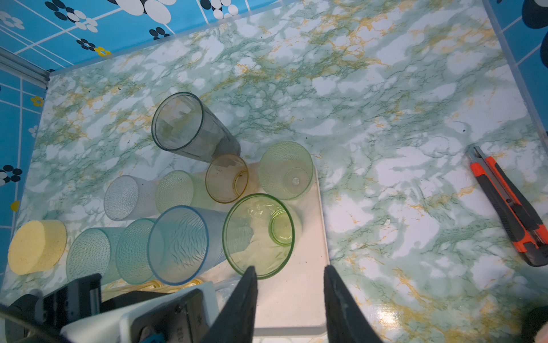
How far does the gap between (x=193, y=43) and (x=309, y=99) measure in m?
0.34

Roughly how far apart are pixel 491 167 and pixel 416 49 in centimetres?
23.2

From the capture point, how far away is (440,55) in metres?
0.35

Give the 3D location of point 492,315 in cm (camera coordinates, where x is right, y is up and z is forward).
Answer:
(27.7, -19.2, 26.2)

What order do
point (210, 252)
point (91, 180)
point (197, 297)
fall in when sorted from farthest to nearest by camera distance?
point (91, 180)
point (210, 252)
point (197, 297)

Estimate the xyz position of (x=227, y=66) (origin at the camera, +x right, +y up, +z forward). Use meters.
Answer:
(-0.145, 0.218, 0.449)

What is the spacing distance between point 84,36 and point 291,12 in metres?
0.57

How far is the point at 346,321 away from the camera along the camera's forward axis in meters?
0.06

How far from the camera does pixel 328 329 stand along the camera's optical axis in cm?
8.1

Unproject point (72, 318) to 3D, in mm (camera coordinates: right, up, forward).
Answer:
(-147, -97, 131)

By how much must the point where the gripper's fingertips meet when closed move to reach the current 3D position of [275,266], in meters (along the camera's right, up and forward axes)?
(-0.013, -0.048, 0.107)

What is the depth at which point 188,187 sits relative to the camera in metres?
0.31

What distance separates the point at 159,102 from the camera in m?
0.47

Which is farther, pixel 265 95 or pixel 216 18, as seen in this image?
pixel 216 18

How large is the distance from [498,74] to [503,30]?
13.7 cm

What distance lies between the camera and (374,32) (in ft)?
1.28

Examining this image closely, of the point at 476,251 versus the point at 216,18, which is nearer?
the point at 476,251

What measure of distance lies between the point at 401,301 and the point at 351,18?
1.636 feet

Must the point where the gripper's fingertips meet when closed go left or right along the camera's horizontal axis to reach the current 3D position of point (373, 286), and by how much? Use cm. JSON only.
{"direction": "right", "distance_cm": 13.0}

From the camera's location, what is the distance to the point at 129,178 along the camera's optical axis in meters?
0.34

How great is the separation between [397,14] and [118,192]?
614 mm

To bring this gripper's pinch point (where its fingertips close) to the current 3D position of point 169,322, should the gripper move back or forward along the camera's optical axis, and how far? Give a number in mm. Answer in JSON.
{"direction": "forward", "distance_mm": 20}

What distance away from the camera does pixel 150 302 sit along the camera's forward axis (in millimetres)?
122

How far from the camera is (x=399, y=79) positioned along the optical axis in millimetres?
359

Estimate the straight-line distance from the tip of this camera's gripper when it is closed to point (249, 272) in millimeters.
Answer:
21

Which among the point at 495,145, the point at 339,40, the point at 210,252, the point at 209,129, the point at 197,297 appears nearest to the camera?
the point at 197,297

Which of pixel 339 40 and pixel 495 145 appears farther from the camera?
pixel 339 40
